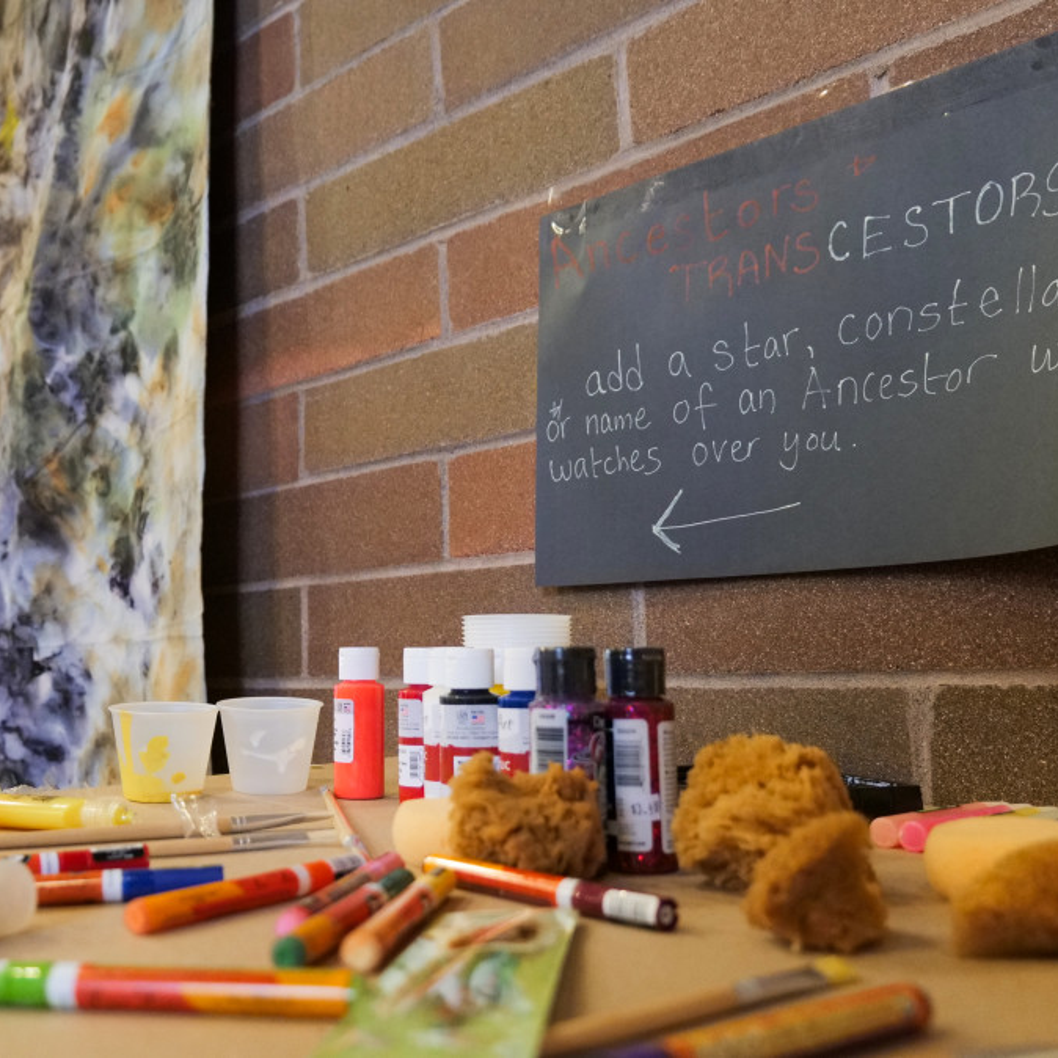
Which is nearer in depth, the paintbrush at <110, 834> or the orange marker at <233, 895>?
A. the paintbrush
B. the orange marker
B
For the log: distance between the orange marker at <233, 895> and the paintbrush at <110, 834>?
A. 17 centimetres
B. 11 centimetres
A
